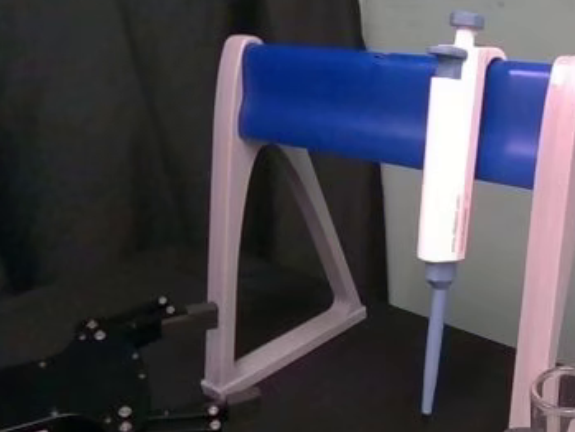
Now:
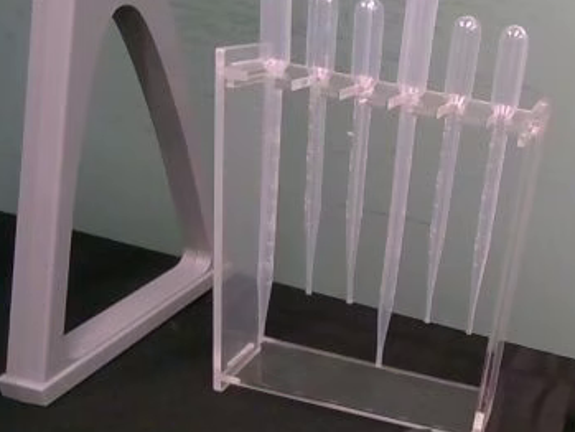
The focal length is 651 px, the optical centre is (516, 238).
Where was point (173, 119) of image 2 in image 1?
out of view
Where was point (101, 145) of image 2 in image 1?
[481, 232]
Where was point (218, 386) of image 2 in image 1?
out of view
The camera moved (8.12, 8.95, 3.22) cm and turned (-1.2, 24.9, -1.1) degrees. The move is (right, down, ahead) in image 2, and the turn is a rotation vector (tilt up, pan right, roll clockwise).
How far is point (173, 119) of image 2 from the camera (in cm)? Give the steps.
Match in image 1: out of view, so can't triangulate
Depth by eye ≈ 39.6 cm
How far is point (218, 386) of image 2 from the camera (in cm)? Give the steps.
Match in image 1: out of view, so can't triangulate
Depth by eye ≈ 36.9 cm
